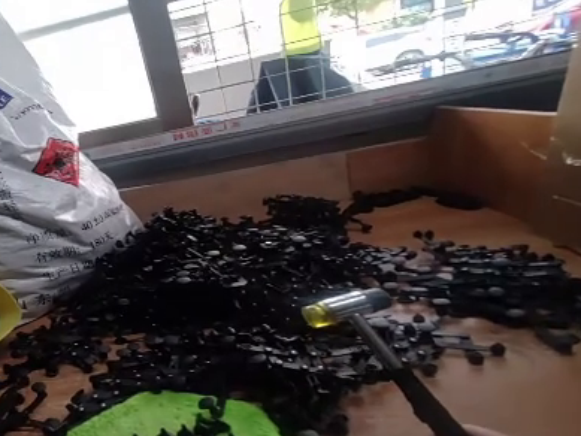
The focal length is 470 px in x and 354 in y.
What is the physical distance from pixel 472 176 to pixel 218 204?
42.4cm

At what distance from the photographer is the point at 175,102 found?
91.0 cm

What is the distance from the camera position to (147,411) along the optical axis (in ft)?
1.347

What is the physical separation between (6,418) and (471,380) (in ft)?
1.490

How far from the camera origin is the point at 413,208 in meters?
1.051

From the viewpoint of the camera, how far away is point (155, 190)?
37.75 inches

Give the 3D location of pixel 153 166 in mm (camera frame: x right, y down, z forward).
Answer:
(-257, -142, 941)

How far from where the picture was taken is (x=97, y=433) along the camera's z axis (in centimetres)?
37.7

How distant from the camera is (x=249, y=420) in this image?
1.356ft

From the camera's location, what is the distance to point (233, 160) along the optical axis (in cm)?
100.2

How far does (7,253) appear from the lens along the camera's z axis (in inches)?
22.67

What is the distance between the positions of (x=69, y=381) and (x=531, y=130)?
794mm

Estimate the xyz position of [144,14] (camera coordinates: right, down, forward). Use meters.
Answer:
(-0.242, -0.472, 0.828)

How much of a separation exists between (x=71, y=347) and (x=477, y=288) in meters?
0.464

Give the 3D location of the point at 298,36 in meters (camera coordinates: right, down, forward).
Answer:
(0.001, -0.706, 1.588)

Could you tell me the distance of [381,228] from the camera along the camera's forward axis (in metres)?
0.922
